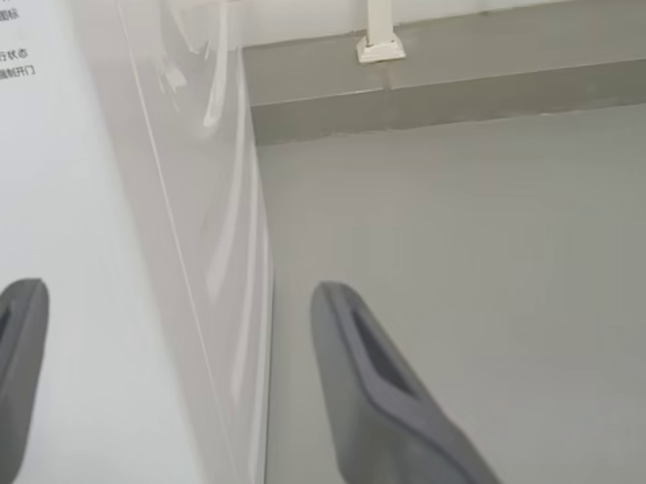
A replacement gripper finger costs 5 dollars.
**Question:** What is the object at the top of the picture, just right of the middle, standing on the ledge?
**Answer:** It is the foot of a white post with a flared square base.

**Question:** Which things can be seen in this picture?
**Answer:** A white panel with Chinese text, a glossy pale side surface, a grey floor, a raised ledge, the base of a white post and two grey gripper fingers.

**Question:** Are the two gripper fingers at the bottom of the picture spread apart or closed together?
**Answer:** They are spread apart.

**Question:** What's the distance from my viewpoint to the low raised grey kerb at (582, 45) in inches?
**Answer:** Around 38.6 inches

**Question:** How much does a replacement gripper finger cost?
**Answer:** 5 dollars

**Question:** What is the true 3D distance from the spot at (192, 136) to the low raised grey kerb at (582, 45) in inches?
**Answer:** Around 30.6 inches

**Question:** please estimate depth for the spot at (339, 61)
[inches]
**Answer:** Around 39.9 inches

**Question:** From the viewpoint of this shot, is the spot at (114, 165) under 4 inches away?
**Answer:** Nope

